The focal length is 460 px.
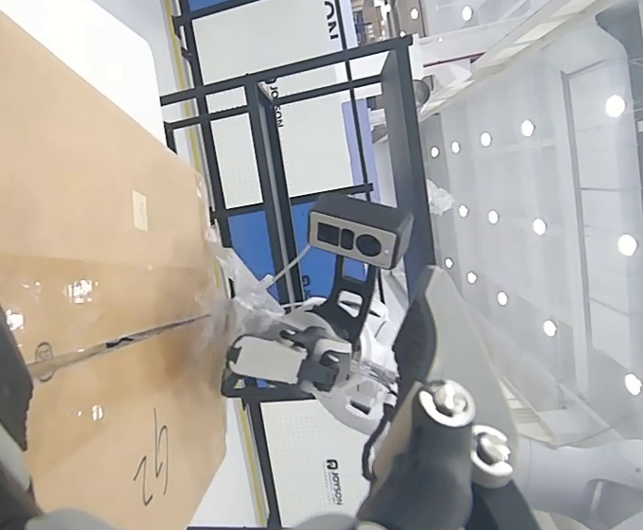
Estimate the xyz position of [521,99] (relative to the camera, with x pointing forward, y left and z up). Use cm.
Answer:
(497.3, -193.8, 163.2)

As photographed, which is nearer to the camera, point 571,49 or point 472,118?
point 571,49

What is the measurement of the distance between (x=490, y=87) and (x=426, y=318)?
5.771 m

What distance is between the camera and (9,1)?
35.1cm

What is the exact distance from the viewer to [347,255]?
339mm

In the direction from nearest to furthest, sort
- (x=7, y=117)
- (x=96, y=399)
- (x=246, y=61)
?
(x=7, y=117), (x=96, y=399), (x=246, y=61)

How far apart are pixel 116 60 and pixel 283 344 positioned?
20.44 inches

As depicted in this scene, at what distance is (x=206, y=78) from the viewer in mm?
3096

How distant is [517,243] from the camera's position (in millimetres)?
5323

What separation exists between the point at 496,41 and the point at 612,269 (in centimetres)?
227.8

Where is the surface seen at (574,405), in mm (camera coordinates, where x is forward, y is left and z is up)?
(4809, -2296, -1296)

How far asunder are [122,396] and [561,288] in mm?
5305

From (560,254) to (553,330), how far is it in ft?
2.553

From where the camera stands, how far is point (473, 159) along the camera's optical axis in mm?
5680

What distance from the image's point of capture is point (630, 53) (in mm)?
4218

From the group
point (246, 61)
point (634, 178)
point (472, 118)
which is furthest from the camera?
point (472, 118)

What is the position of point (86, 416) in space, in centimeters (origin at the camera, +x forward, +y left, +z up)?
(15.8, 8.8, -5.9)

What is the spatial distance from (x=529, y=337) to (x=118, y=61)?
5.451 meters

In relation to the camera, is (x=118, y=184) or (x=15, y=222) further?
(x=118, y=184)

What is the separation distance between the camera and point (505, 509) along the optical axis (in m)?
0.085

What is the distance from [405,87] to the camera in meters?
1.029

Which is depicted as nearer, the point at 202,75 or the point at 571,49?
the point at 202,75

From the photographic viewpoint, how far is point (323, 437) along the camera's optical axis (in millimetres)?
3324
